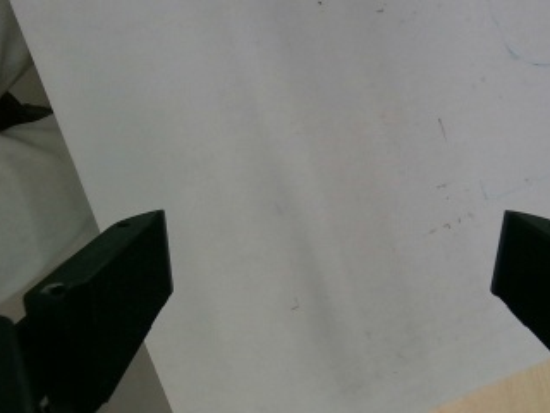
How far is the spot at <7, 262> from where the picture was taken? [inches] 14.7 inches or so.
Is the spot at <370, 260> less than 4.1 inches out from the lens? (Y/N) N
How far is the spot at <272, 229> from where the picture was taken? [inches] Somewhere near 9.7 inches.
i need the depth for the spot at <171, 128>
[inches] About 9.7 inches from the camera.
